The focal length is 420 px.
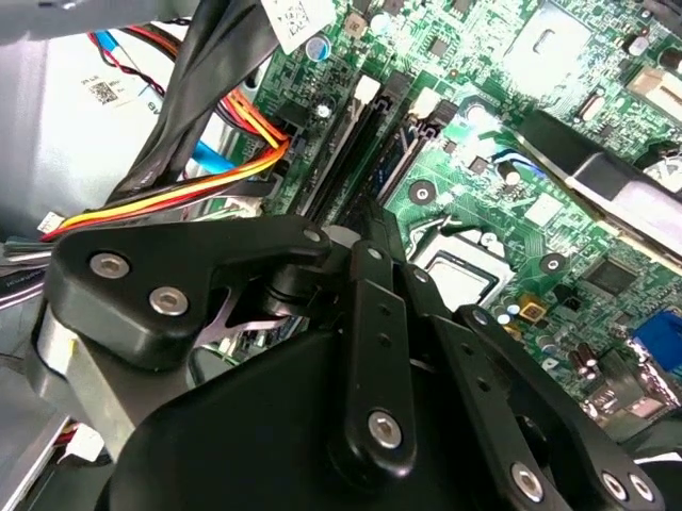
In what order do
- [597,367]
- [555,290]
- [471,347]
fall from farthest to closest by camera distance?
[597,367] > [555,290] > [471,347]

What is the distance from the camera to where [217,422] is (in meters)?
0.06

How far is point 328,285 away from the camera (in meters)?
0.12

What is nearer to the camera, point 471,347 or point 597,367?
point 471,347

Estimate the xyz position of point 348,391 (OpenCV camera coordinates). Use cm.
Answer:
(0.2, 2.3, 6.9)

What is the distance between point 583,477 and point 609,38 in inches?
5.75

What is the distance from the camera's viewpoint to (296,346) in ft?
0.27

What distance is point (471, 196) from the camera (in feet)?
0.60

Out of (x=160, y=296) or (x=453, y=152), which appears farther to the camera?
(x=453, y=152)

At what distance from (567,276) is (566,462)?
0.14 m

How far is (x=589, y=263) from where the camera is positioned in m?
0.20

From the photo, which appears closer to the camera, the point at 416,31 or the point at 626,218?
the point at 626,218

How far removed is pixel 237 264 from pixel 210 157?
0.201ft

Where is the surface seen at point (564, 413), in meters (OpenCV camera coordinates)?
(0.051, 0.037, 0.095)

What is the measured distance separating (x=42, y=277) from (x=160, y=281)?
0.10 m

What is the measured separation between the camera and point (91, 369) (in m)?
0.07

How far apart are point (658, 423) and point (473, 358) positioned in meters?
0.15

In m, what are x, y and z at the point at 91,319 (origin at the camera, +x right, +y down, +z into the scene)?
(-0.042, 0.011, 0.070)

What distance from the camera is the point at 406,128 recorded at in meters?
0.15

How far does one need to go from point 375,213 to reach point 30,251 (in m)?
0.12

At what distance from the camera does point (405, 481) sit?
0.07 metres

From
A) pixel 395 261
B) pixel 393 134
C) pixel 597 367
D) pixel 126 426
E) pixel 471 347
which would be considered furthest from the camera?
pixel 597 367

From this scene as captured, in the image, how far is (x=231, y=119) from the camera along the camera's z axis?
131mm
